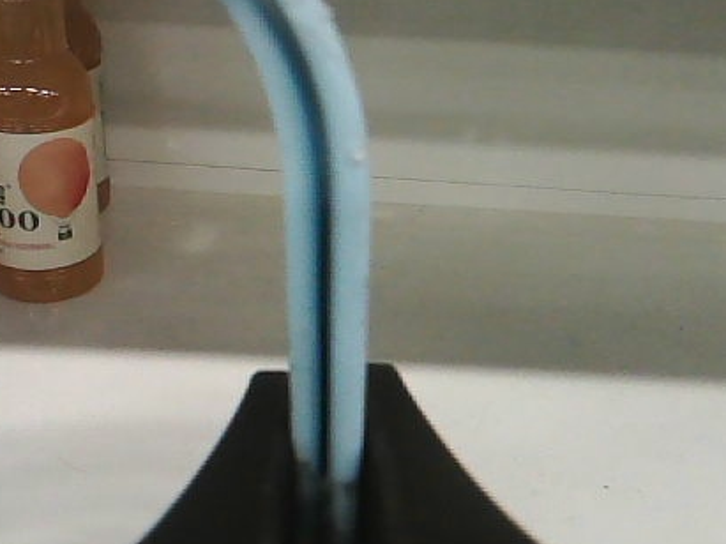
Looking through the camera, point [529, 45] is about 0.60 m away.
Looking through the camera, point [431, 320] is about 0.50 m away.
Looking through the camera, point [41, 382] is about 0.42 m away.
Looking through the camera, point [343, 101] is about 0.09 m away.
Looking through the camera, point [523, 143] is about 0.64 m away.
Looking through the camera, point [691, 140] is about 0.64 m away.
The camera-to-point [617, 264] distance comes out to 0.58 m.
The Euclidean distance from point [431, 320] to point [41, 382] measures 0.21 m.
